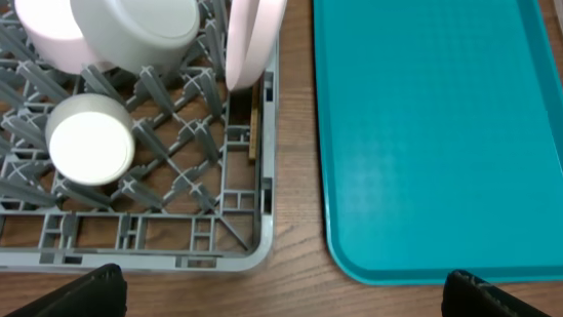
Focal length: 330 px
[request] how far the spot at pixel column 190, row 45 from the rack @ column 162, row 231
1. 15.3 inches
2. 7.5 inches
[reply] 2
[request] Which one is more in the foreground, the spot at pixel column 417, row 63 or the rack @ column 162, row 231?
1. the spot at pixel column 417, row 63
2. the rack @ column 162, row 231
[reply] 2
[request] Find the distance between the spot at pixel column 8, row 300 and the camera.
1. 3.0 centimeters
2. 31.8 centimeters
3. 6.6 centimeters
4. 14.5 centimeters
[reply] 2
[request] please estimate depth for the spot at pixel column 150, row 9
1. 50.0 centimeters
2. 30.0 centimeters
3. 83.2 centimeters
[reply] 2
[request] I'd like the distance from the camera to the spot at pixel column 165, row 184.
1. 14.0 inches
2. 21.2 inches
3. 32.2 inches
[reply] 1
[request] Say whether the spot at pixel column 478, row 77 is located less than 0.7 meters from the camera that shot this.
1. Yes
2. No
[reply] 1
